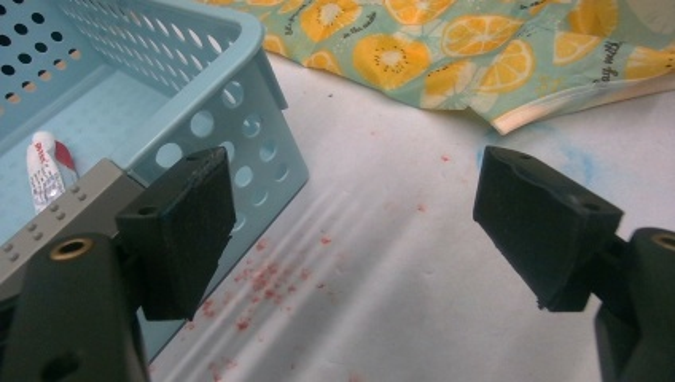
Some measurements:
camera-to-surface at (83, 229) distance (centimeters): 8.6
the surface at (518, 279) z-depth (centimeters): 12.7
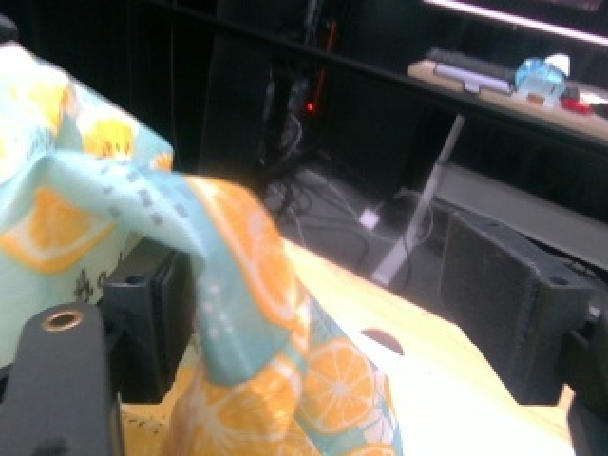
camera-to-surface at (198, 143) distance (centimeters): 145.0
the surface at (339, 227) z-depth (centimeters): 174.1
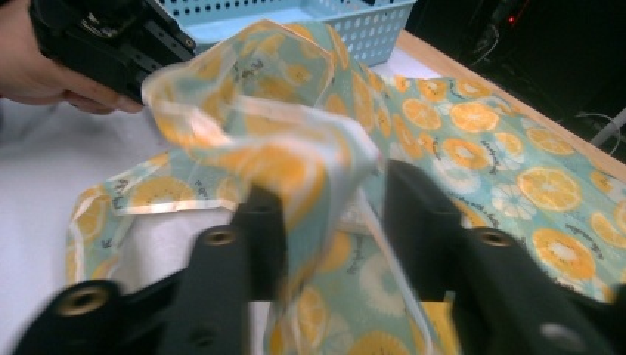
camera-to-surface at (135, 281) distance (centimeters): 20.6
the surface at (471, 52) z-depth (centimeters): 168.3
